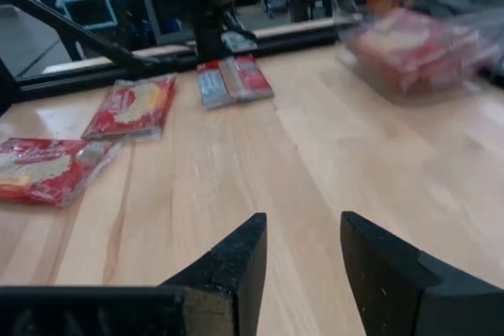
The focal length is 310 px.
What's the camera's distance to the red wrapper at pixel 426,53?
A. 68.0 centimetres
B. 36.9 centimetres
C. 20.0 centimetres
B. 36.9 centimetres
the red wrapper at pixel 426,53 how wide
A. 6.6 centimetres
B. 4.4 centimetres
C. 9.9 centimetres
C. 9.9 centimetres
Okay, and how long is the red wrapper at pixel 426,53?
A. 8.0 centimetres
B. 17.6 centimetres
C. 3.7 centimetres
B. 17.6 centimetres
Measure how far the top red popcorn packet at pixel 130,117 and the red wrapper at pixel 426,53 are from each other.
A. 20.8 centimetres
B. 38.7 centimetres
B. 38.7 centimetres
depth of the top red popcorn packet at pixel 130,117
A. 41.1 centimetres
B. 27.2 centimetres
A. 41.1 centimetres
